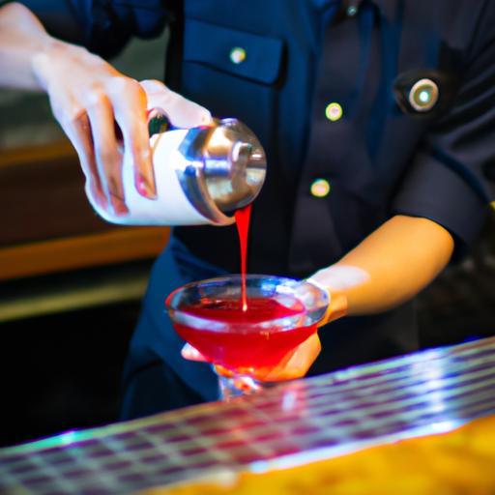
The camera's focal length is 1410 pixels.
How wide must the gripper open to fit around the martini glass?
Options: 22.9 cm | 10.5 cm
10.5 cm
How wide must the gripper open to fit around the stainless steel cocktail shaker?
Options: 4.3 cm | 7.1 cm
7.1 cm
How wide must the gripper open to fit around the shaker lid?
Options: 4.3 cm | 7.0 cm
7.0 cm
